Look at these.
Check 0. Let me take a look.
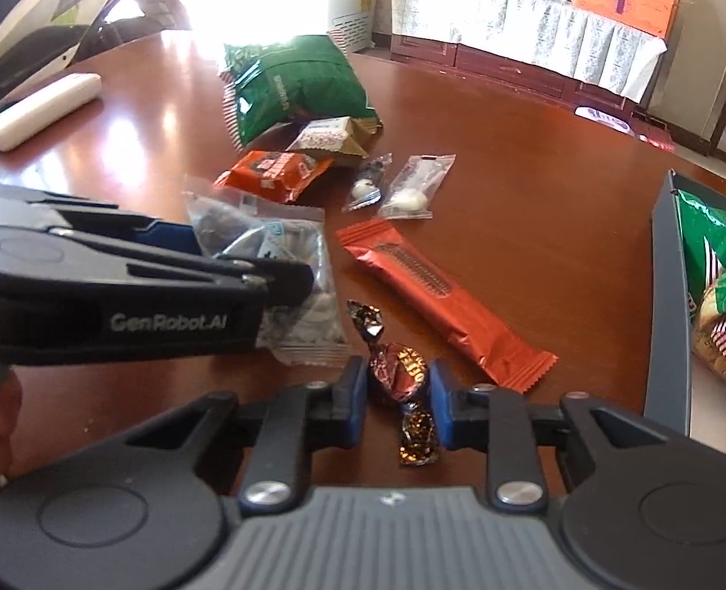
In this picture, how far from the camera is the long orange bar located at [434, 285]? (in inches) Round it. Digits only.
8
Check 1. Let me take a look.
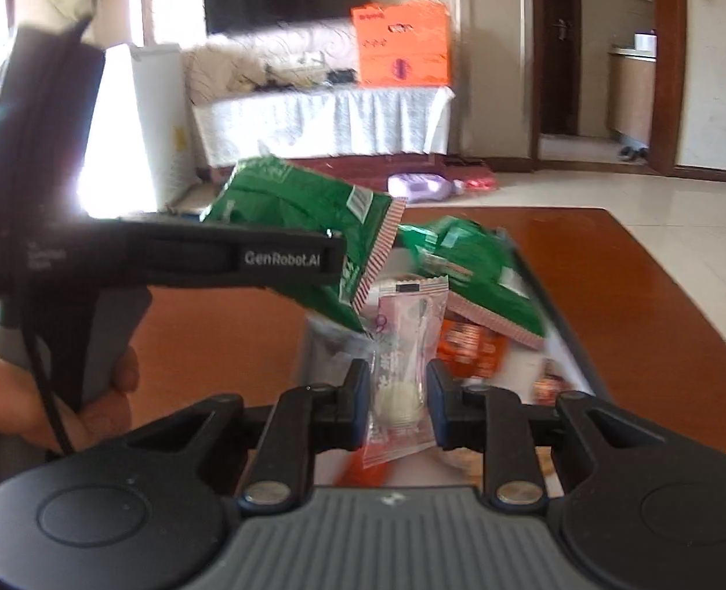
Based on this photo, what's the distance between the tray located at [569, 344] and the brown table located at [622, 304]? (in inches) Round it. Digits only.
4
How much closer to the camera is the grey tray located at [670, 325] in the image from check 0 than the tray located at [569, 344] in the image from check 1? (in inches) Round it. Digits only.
5
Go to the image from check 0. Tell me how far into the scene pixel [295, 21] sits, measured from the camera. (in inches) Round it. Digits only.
70
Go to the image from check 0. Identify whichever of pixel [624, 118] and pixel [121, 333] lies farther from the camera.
pixel [624, 118]
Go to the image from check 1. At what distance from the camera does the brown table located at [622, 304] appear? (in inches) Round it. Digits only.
14
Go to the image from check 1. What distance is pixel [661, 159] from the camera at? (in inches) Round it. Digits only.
85
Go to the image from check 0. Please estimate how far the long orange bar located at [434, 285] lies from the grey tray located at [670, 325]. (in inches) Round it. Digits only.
5
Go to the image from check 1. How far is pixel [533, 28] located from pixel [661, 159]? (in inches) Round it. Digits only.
47
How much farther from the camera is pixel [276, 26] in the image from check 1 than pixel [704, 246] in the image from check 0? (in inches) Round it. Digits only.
70
